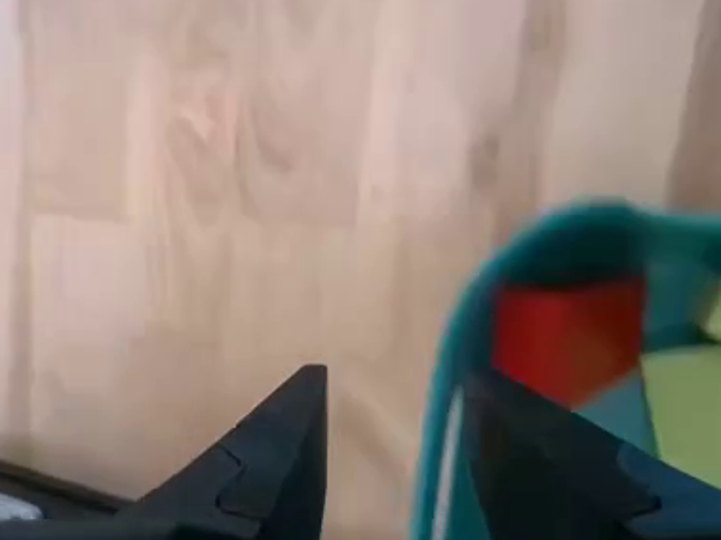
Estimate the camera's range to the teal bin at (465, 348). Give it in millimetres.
136 millimetres
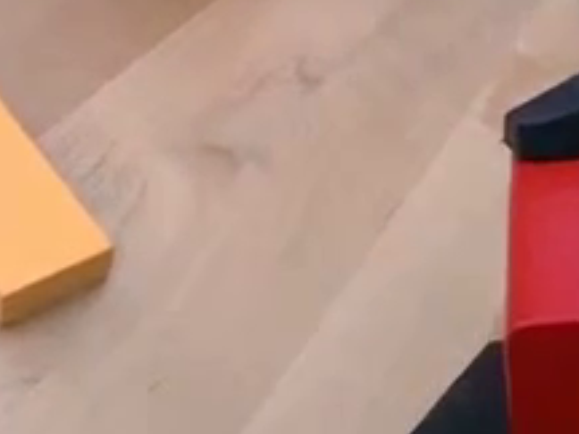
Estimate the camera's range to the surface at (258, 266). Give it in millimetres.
260 millimetres
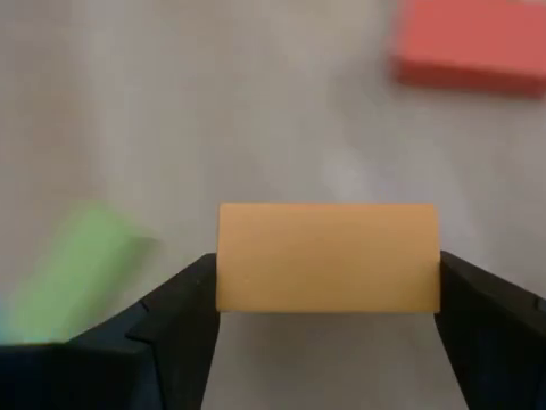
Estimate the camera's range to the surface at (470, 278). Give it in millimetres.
85 millimetres
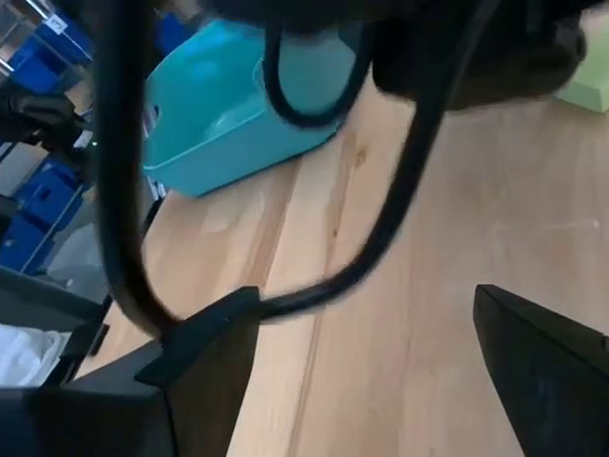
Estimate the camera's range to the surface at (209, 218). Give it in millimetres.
341 millimetres
